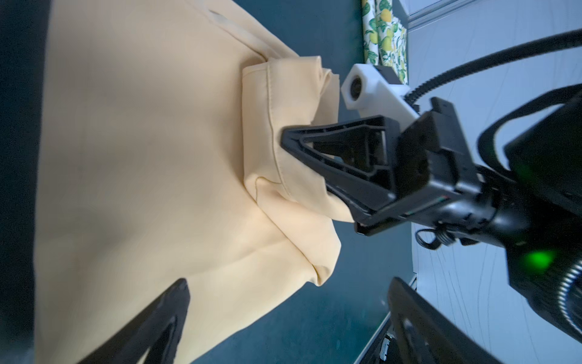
How long would a straight line from the cloth at pixel <142, 158> to the surface at <374, 145> be? Reply in plain English. -> Straight-line distance, the cloth at pixel <142, 158> to the surface at <374, 145>: 15.4 centimeters.
I'd like the distance from the camera to the surface at <458, 345>. Tell me briefly. -> The surface at <458, 345> sits 6.0 centimeters from the camera.
Nearer to camera: the surface at <439, 124>, or the surface at <374, 145>? Answer in a sentence. -> Of the surface at <374, 145> and the surface at <439, 124>, the one nearer the lens is the surface at <439, 124>.
Work out how far the cloth at pixel <142, 158> is from the camera's viewpoint. Answer in a sentence. -> The camera is separated from the cloth at pixel <142, 158> by 12.2 centimeters.
what's the real distance the surface at <458, 345> to the surface at <439, 124>
Answer in a sentence. -> The surface at <458, 345> and the surface at <439, 124> sit about 11.1 centimeters from each other.
Measure the surface at <327, 160> to the surface at <59, 69>, straight line. Answer in a sentence. -> Measured in 3D, the distance from the surface at <327, 160> to the surface at <59, 69> is 15.0 centimeters.
